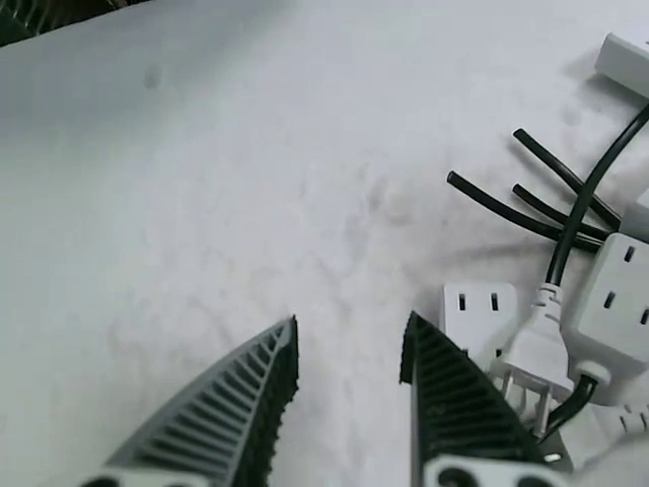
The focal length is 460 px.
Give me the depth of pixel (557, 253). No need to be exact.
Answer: About 17 cm.
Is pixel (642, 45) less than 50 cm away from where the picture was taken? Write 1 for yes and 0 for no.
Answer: 1
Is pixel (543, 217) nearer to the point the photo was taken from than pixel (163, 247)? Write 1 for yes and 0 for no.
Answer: 1
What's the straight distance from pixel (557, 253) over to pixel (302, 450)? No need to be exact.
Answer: approx 12 cm
